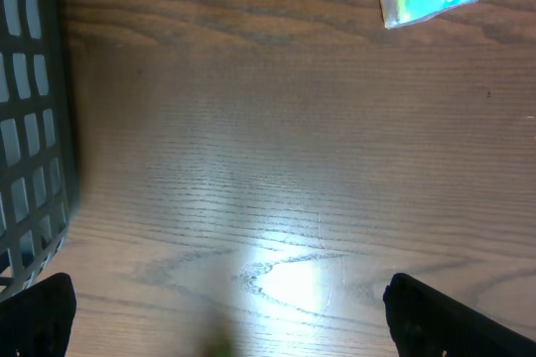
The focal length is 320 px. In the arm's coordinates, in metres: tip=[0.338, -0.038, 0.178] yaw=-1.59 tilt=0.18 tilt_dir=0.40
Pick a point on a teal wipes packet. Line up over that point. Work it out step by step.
Teal wipes packet: at (397, 18)
Where the gripper would land: (242, 155)
Error right in the image ~ 0.099 m
Error up in the image ~ 0.101 m
Image right, in the arm's axes = (cos(yaw), sin(yaw)) = (cos(-1.59), sin(-1.59)) = (-0.019, -1.000)
Image up, in the arm's axes = (-sin(yaw), cos(yaw)) = (1.000, -0.019)
Move = error right * image right + error up * image up = 0.099 * (-0.019, -1.000) + 0.101 * (1.000, -0.019) = (0.099, -0.101) m
New position = tip + move = (0.338, -0.038) + (0.099, -0.101) = (0.437, -0.139) m
Length of the move = sqrt(0.099**2 + (-0.101)**2) = 0.141 m
Lined up before moving (within 0.02 m)? 0.141 >= 0.02, so no
